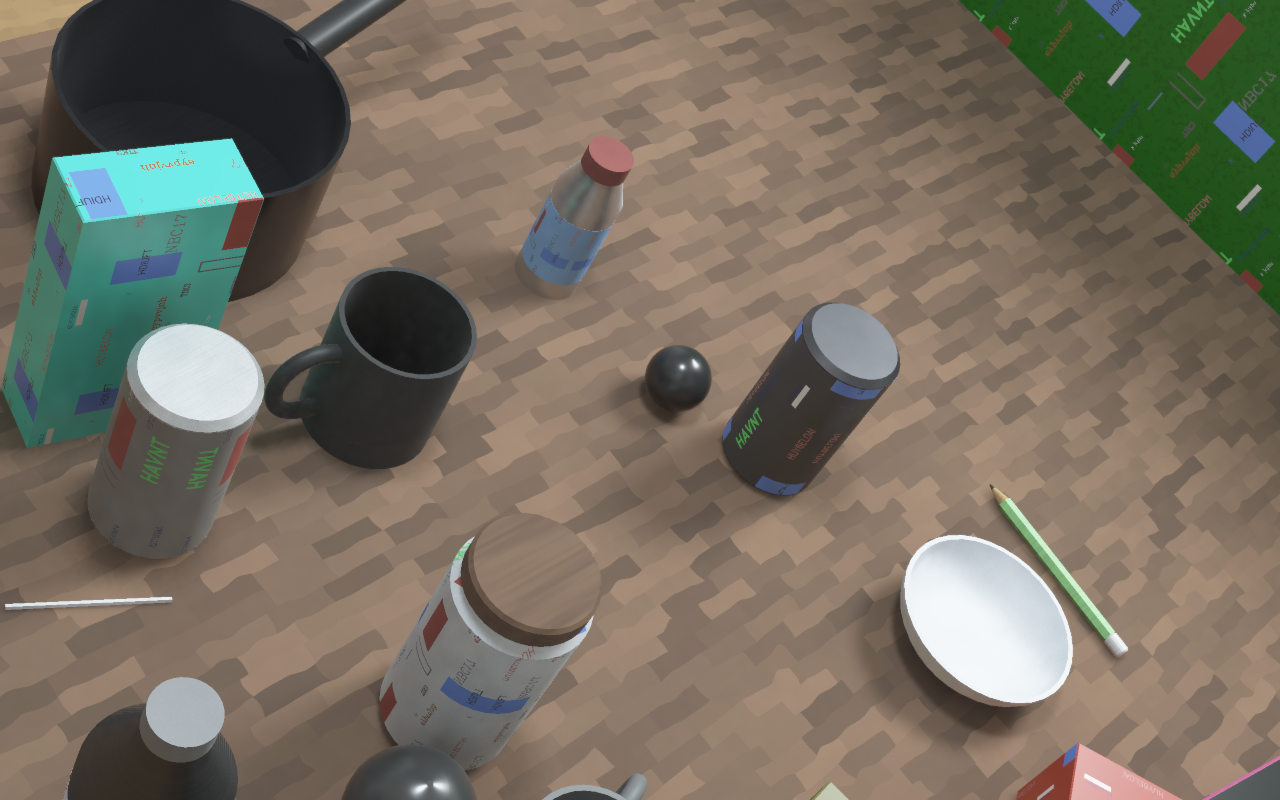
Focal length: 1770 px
### Pick the farther one: the pencil near x=1060, y=574 or the box near x=121, y=273.
pencil

### Pick the farther one: the jar near x=492, y=638 or the surface at x=76, y=108.
surface at x=76, y=108

### Pick the farther one: the bowl near x=985, y=622 or the surface at x=70, y=751.
bowl near x=985, y=622

### Pick the farther one: the surface at x=38, y=180 or the surface at x=381, y=113.
surface at x=381, y=113

